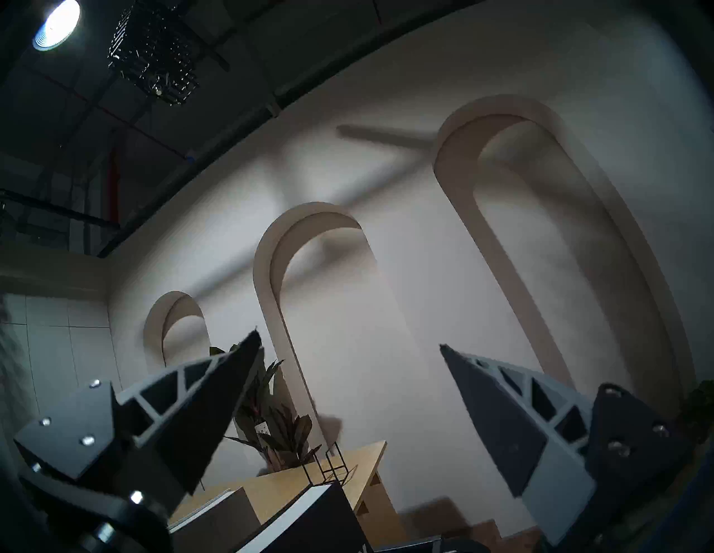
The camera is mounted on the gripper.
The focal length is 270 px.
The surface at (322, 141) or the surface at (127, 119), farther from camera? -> The surface at (127, 119).
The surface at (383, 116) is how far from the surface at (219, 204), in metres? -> 1.32 meters.
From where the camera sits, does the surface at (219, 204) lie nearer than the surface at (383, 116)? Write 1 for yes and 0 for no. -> 0
